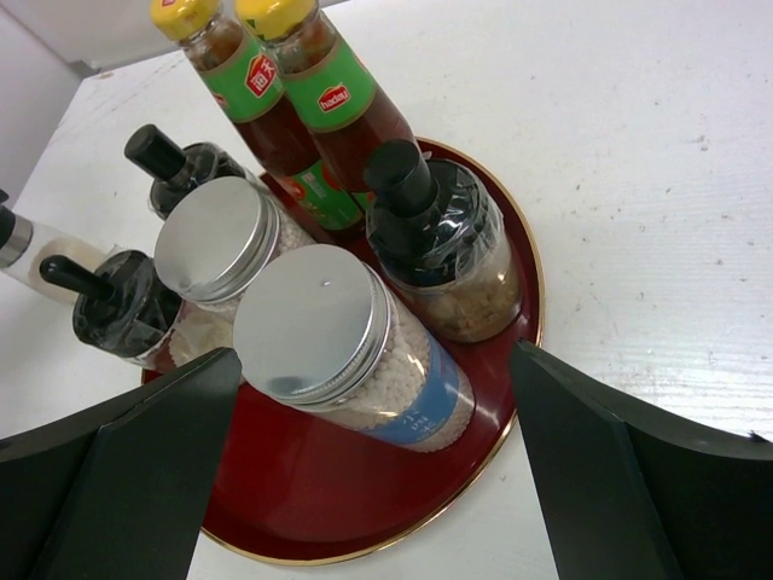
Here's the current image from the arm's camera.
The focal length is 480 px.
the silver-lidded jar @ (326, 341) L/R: left
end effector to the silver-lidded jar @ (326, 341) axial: 0.7 centimeters
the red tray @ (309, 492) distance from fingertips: 18.5 centimeters
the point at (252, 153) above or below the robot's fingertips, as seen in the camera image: above
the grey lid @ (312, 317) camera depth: 16.2 centimeters
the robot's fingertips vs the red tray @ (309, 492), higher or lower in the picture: higher
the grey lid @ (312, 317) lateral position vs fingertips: left: 2.1 centimeters
